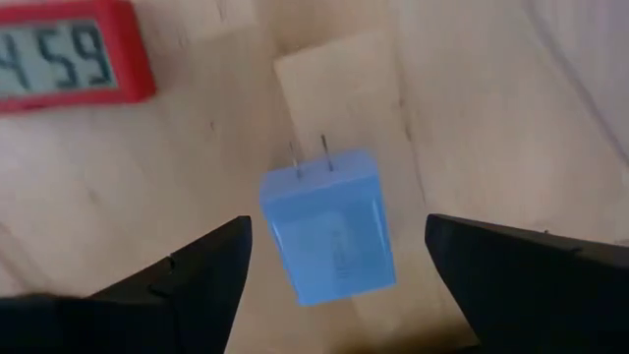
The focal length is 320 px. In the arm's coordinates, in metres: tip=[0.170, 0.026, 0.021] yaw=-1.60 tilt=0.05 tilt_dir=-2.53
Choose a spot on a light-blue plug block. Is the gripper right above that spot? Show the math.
Light-blue plug block: pixel (329, 228)
Where the gripper would land: (343, 227)
Gap right in the image: about -0.005 m
Gap up in the image: about 0.000 m
Image right, in the arm's axes = (cos(yaw), sin(yaw)) = (cos(-1.60), sin(-1.60)) = (-0.029, -1.000)
Image up, in the arm's axes = (-sin(yaw), cos(yaw)) = (1.000, -0.029)
Move = gap right * image right + gap up * image up = -0.005 * (-0.029, -1.000) + 0.000 * (1.000, -0.029) = (0.000, 0.005) m
Target = tip + move = (0.170, 0.026) + (0.000, 0.005) = (0.170, 0.031) m
Distance to move = sqrt(0.000^2 + 0.005^2) = 0.005 m
Lined up (within 0.02 m)? 0.005 < 0.02, so yes
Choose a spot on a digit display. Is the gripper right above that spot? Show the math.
Digit display: pixel (60, 54)
Where the gripper would land: (343, 227)
Gap right in the image: about -0.094 m
Gap up in the image: about 0.055 m
Image right, in the arm's axes = (cos(yaw), sin(yaw)) = (cos(-1.60), sin(-1.60)) = (-0.029, -1.000)
Image up, in the arm's axes = (-sin(yaw), cos(yaw)) = (1.000, -0.029)
Move = gap right * image right + gap up * image up = -0.094 * (-0.029, -1.000) + 0.055 * (1.000, -0.029) = (0.058, 0.092) m
Target = tip + move = (0.170, 0.026) + (0.058, 0.092) = (0.228, 0.118) m
Distance to move = sqrt(0.058^2 + 0.092^2) = 0.109 m
Lined up (within 0.02 m)? 0.109 >= 0.02, so no
